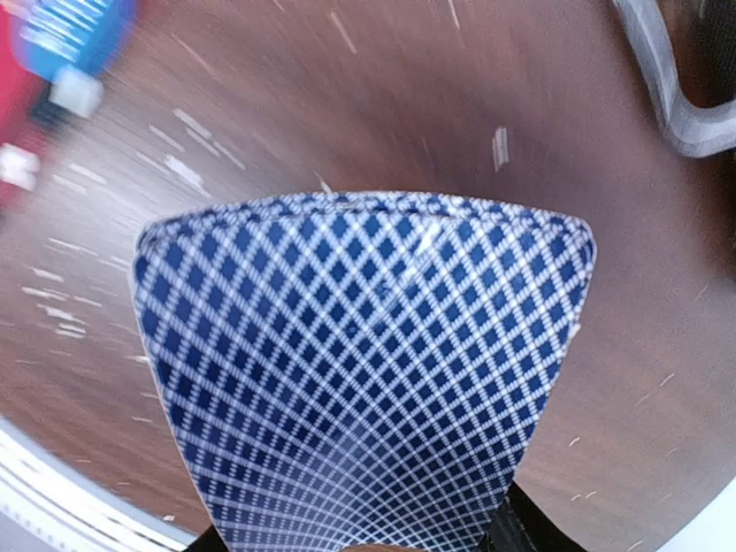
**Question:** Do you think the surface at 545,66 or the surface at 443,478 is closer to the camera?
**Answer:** The surface at 443,478 is nearer.

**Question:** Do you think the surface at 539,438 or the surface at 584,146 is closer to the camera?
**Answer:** The surface at 584,146 is nearer.

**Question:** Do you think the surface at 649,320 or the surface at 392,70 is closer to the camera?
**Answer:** The surface at 392,70 is nearer.

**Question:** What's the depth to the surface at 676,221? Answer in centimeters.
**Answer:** The camera is 13.6 cm from the surface at 676,221.

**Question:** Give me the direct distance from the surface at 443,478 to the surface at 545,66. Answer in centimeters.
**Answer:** It's about 13.0 cm.

